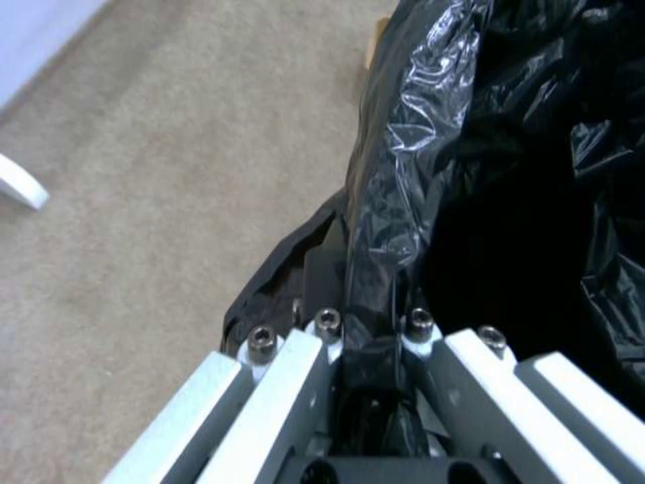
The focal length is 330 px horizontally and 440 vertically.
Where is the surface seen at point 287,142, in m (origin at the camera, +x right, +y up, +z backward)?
(-0.068, 0.137, -0.613)

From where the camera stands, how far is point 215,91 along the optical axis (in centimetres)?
63.9

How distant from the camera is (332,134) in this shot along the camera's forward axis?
0.637 m

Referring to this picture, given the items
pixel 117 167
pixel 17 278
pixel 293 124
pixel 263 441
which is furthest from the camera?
pixel 293 124

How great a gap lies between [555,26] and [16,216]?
0.666m

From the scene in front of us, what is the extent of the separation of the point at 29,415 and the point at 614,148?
0.590 metres

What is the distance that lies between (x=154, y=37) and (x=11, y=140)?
29.0 cm

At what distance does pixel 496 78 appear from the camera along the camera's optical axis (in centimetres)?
16.7

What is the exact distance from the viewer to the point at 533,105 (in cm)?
17.4

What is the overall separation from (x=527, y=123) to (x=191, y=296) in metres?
0.438

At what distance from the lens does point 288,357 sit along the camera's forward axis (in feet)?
0.265

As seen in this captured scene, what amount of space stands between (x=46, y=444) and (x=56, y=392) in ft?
0.146

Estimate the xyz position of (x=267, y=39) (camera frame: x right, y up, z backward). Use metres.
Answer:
(-0.125, 0.334, -0.721)

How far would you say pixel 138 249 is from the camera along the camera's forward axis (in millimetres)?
490

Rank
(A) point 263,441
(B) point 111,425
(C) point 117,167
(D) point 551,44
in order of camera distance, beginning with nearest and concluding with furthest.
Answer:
(A) point 263,441
(D) point 551,44
(B) point 111,425
(C) point 117,167

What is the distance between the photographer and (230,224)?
1.736ft

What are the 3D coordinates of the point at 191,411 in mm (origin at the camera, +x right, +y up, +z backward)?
(-29, -28, -70)

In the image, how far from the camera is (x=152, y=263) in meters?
0.484

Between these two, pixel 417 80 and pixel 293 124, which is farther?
pixel 293 124

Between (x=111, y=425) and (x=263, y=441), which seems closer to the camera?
(x=263, y=441)

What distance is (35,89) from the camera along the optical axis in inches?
22.50

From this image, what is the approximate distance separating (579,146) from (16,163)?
721 millimetres

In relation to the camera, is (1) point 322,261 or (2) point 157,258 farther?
(2) point 157,258
